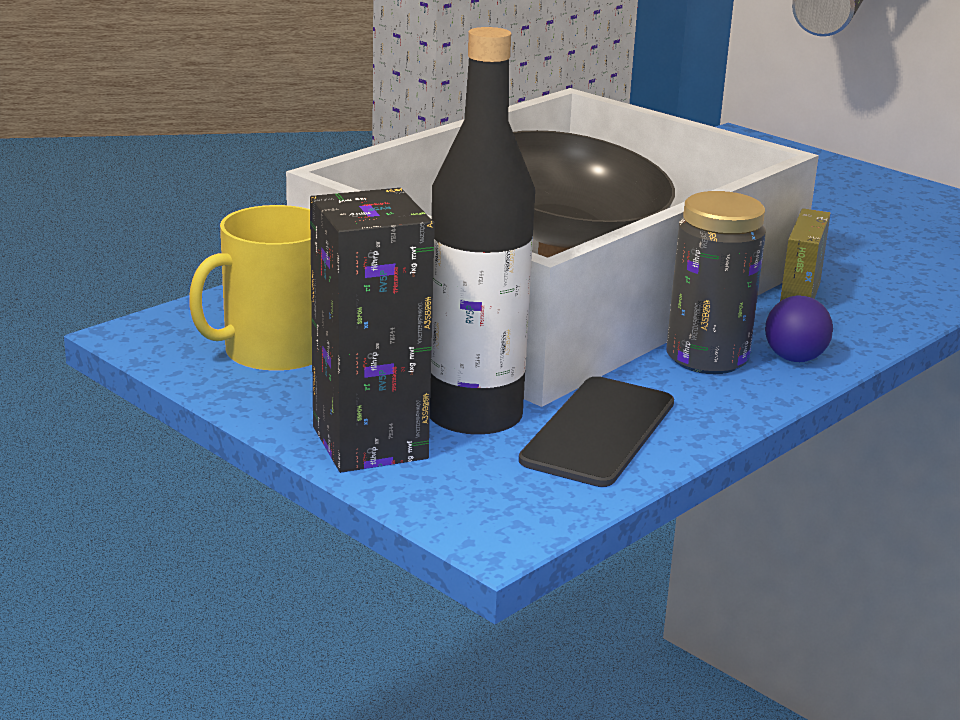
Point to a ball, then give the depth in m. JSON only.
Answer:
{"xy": [799, 328], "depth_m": 1.249}

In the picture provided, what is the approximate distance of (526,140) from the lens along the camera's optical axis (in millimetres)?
1453

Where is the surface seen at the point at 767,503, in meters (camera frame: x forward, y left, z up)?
(2.049, -0.393, -0.196)

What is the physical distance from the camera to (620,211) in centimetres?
143.2

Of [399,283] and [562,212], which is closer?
[399,283]

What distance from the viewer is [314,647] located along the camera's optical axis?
222.0 centimetres

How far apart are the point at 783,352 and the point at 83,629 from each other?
1.356 meters

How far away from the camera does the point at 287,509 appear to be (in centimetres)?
256.1

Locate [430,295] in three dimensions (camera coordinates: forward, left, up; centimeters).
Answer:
(105.2, 3.5, 4.5)

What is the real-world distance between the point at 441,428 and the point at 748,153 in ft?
1.584

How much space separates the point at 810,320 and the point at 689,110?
223.3 centimetres

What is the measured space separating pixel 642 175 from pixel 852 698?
94.9 cm

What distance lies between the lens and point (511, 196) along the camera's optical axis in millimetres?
1071

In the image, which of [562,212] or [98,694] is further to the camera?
[98,694]

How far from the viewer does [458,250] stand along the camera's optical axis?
1.085m

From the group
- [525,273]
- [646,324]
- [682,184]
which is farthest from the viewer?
[682,184]

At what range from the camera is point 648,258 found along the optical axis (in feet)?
4.074

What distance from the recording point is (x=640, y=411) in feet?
3.851

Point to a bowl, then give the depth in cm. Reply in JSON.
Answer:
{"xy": [588, 186], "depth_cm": 145.9}
